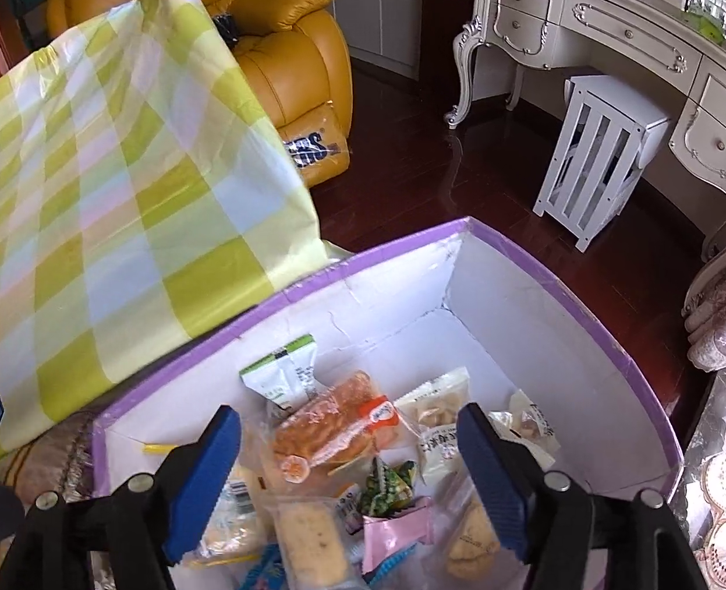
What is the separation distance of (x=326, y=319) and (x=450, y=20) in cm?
145.7

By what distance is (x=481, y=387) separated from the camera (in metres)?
0.293

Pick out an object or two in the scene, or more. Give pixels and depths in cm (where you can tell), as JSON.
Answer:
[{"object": "white slatted stool", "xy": [597, 169], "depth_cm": 79.2}, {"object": "yellow armchair", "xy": [287, 53], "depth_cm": 81.8}, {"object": "white dressing table", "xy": [642, 59]}]

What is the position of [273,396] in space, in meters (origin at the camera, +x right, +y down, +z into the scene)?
(-0.064, 0.072, 0.244)

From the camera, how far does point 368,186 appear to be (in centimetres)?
115.3

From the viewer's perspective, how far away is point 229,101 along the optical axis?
214 mm

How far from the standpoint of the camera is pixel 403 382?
0.298 metres

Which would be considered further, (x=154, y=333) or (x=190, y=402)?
(x=190, y=402)

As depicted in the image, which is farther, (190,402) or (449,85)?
(449,85)

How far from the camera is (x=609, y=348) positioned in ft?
0.633

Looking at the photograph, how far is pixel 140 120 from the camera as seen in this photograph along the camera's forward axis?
277 mm

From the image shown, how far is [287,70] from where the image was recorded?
0.821 metres

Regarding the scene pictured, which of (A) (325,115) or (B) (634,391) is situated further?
(A) (325,115)

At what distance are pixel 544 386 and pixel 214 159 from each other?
312mm

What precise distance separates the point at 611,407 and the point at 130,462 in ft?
1.093

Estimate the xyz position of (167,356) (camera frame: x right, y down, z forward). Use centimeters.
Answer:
(-11.3, 3.5, 18.5)

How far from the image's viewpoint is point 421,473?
0.804ft

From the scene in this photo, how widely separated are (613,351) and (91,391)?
0.325 m
